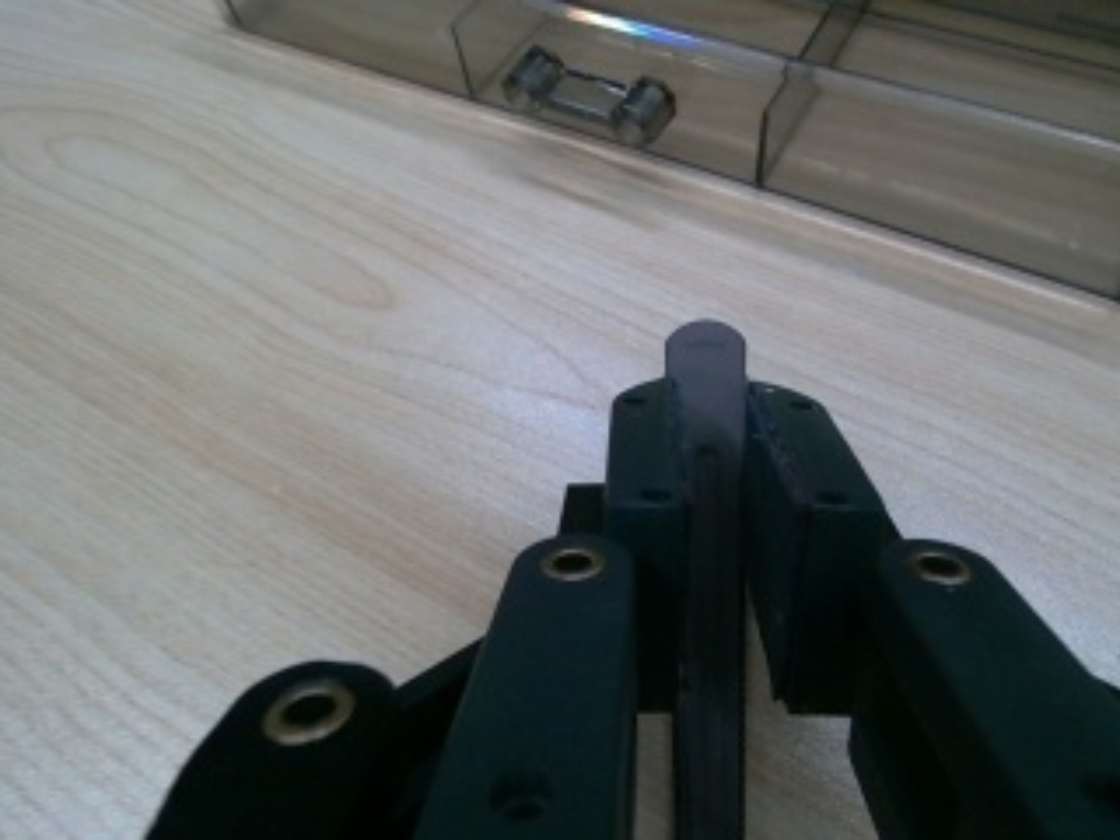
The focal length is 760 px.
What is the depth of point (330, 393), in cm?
13.5
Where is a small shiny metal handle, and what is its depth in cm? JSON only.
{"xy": [631, 110], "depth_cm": 14.5}
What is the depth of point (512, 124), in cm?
17.3
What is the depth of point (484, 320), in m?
0.143
